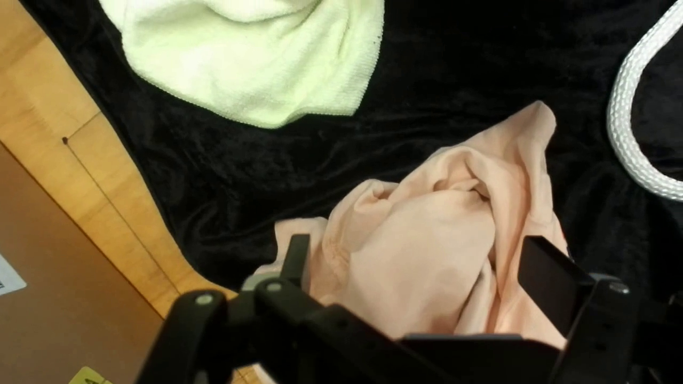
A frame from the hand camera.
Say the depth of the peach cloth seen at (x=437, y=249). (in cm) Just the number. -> 22.5
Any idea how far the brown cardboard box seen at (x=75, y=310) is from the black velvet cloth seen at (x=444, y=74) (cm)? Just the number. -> 29.5
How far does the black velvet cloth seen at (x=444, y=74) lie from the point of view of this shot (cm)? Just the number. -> 28.5
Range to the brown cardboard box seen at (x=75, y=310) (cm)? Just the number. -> 25.0
